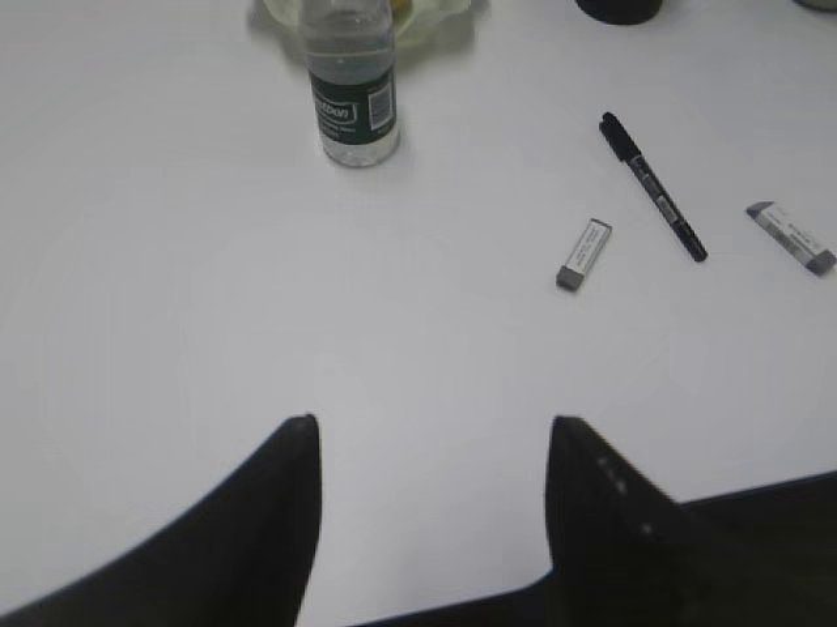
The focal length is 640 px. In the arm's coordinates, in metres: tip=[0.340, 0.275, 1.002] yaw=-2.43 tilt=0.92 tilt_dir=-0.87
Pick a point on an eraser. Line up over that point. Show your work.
Eraser: at (573, 271)
Going straight down, the gripper lands at: (413, 603)
Error right in the picture ≈ 0.101 m
Error up in the picture ≈ 0.193 m
Picture right, in the arm's axes = (cos(yaw), sin(yaw)) = (cos(-2.43), sin(-2.43)) = (-0.757, -0.653)
Picture up, in the arm's axes = (-sin(yaw), cos(yaw)) = (0.653, -0.757)
Move = error right × picture right + error up × picture up = 0.101 × (-0.757, -0.653) + 0.193 × (0.653, -0.757) = (0.050, -0.212) m
Goal = tip + move = (0.340, 0.275) + (0.050, -0.212) = (0.390, 0.063) m
Length of the move = √(0.050² + (-0.212)²) = 0.218 m
Lined up before the move (within 0.02 m)? 0.218 ≥ 0.02, so no
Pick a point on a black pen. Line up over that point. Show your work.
Black pen: at (611, 127)
Going straight down, the gripper lands at: (413, 603)
Error right in the picture ≈ 0.145 m
Error up in the picture ≈ 0.326 m
Picture right, in the arm's axes = (cos(yaw), sin(yaw)) = (cos(-2.43), sin(-2.43)) = (-0.757, -0.653)
Picture up, in the arm's axes = (-sin(yaw), cos(yaw)) = (0.653, -0.757)
Move = error right × picture right + error up × picture up = 0.145 × (-0.757, -0.653) + 0.326 × (0.653, -0.757) = (0.103, -0.341) m
Goal = tip + move = (0.340, 0.275) + (0.103, -0.341) = (0.443, -0.066) m
Length of the move = √(0.103² + (-0.341)²) = 0.356 m
Lined up before the move (within 0.02 m)? 0.356 ≥ 0.02, so no
